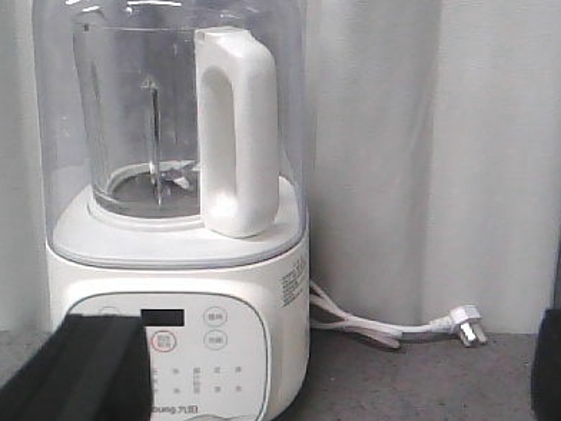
### Seen from the camera, which is farther off, the point at <355, 30> or the point at <233, 375>?
the point at <355, 30>

### Distance of the point at <471, 166> from the lens?
26.6 inches

### How far away does the point at <452, 261> sit from the point where this was shot?
28.0 inches

### What's the camera depth reading for the point at <95, 289>?
20.3 inches

### Could you estimate how far the point at <86, 110> is from the camera?
22.3 inches

### Give me the range from the camera to the point at <279, 315>.
21.2 inches

### Q: distance between the point at <95, 289> and the point at <279, 315>?
5.2 inches

